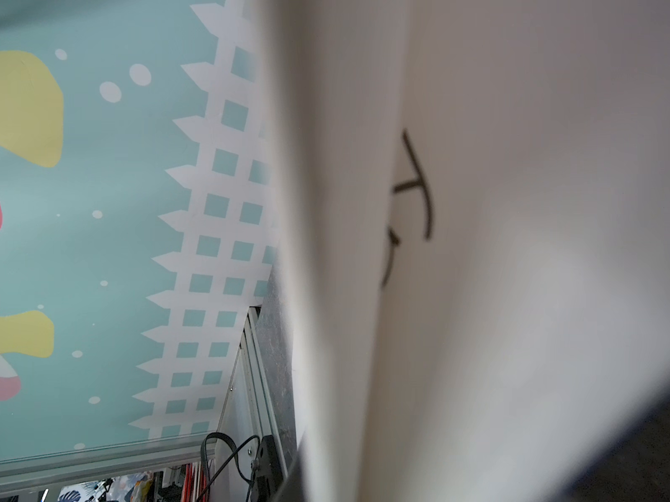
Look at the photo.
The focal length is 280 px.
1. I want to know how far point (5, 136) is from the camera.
It's 32.1 cm away.
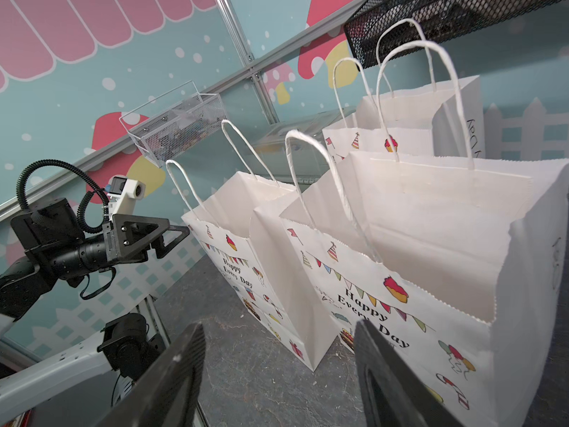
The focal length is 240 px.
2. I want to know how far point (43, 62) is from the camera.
It's 55.9 cm away.
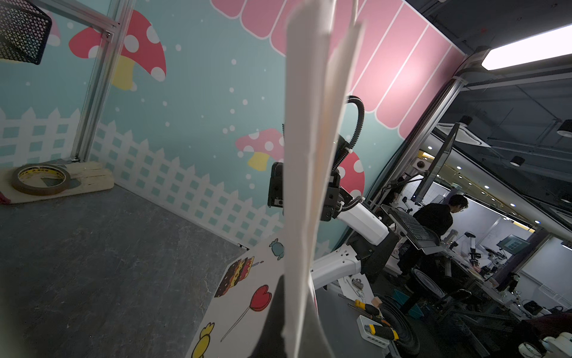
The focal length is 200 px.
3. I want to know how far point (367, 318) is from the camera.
It's 73.0 cm away.
